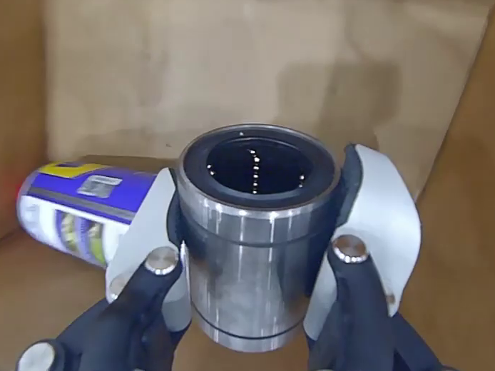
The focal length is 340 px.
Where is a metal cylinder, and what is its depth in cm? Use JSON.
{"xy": [259, 250], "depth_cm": 9.5}
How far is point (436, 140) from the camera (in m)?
0.210
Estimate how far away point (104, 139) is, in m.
0.266
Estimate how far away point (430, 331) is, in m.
0.165
